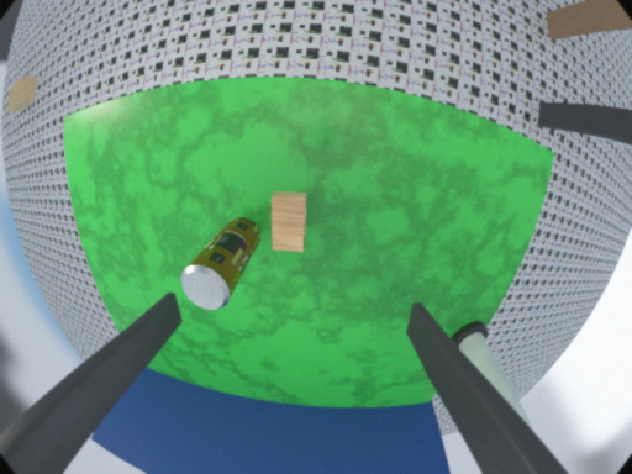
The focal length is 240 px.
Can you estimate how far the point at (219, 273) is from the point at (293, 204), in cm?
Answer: About 12.1 cm
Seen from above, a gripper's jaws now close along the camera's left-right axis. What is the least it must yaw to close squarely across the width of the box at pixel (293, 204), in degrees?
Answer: About 2°
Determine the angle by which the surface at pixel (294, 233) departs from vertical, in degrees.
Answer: About 90°
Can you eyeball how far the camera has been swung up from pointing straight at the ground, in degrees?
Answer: About 25°
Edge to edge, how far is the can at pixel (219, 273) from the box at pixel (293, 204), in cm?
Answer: About 2.1 cm
